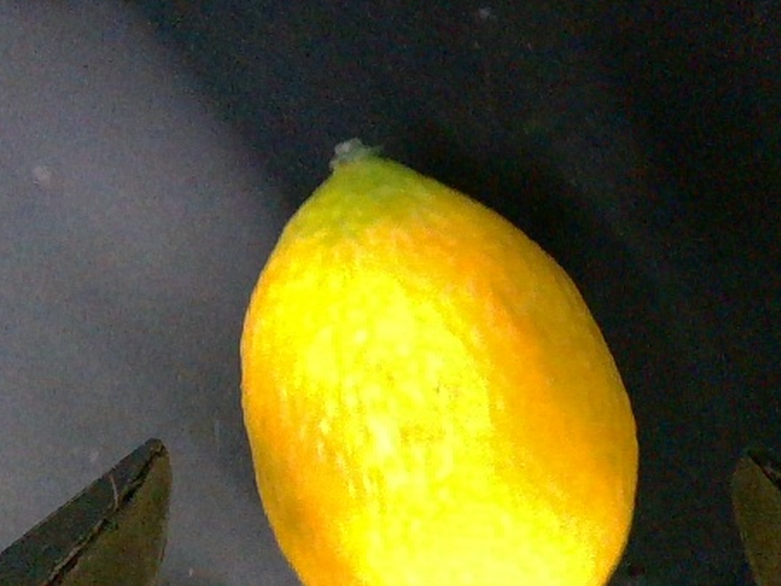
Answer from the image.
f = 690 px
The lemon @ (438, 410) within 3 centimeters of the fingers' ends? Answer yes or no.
Yes.
